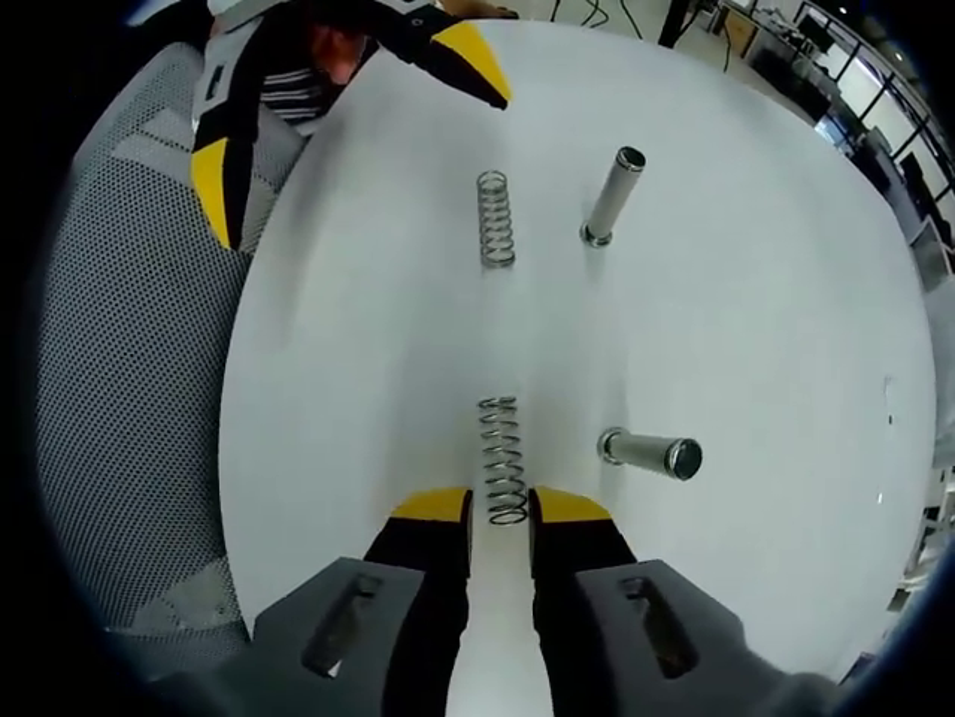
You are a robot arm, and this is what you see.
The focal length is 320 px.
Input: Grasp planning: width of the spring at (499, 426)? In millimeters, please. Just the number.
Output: 15
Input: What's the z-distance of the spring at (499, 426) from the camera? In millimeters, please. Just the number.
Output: 127
